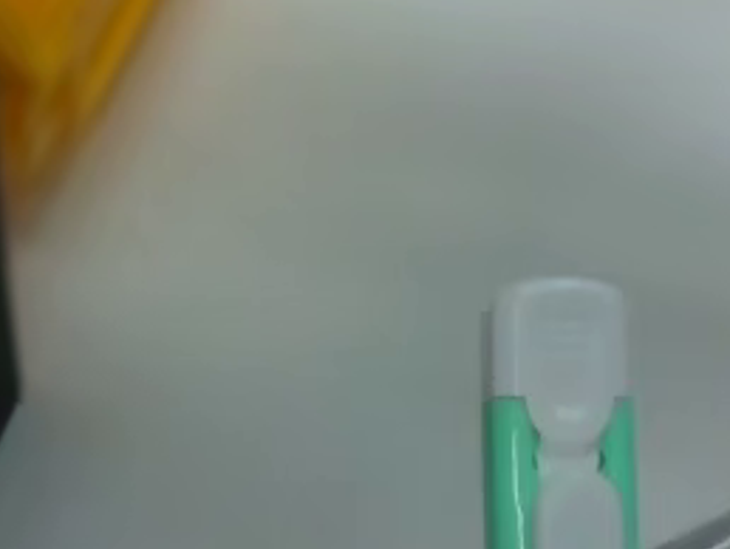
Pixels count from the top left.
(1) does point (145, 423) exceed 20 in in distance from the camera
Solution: no
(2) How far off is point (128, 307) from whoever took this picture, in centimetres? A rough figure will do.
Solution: 36 cm
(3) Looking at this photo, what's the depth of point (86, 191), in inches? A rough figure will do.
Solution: 15 in
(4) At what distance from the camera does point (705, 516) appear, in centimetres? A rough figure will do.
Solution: 35 cm
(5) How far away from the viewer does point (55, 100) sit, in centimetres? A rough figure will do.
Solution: 33 cm
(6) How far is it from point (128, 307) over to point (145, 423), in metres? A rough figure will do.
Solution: 0.03 m
